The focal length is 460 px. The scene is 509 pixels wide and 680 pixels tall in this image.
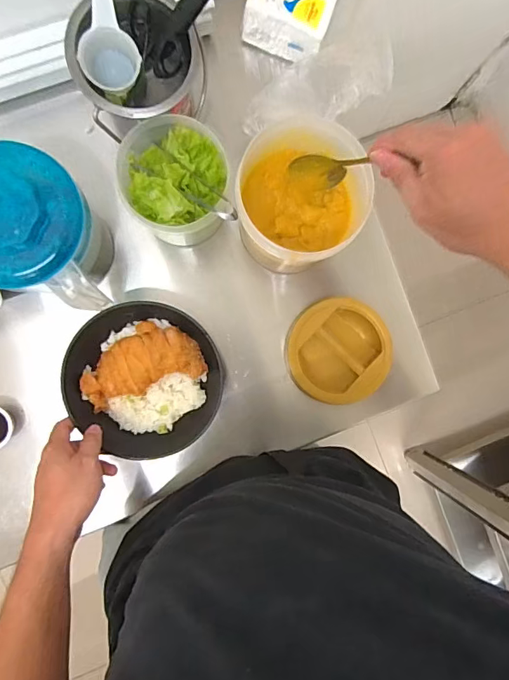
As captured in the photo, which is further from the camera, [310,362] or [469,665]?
[310,362]

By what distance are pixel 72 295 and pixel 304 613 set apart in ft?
1.232

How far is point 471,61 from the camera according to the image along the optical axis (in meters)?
1.210

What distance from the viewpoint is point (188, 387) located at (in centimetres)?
56.9

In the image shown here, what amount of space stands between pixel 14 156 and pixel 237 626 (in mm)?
437

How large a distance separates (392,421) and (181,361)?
3.513 ft

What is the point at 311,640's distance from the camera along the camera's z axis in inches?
8.84

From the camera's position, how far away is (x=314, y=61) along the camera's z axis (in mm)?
578

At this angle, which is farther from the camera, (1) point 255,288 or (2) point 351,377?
(1) point 255,288

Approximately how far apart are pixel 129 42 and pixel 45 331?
1.310ft

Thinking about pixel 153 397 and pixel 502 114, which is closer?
pixel 153 397

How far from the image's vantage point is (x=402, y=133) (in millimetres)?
338

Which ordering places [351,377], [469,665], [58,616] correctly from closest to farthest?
[469,665] < [58,616] < [351,377]

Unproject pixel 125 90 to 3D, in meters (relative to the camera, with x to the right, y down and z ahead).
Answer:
(-0.142, -0.275, 0.527)

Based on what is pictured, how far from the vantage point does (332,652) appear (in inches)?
8.50

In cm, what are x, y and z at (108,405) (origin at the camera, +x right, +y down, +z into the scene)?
(-17.7, 8.1, 56.0)

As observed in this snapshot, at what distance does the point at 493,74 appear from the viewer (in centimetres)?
124.5

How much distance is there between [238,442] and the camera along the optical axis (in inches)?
25.47

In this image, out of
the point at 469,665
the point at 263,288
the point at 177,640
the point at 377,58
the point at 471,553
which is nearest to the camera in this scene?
the point at 469,665

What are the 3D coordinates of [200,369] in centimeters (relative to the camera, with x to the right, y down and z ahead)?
(-6.5, 3.7, 55.6)

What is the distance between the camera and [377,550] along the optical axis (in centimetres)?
27.2

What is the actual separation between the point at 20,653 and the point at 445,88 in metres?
1.511

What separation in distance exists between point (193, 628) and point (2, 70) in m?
0.614
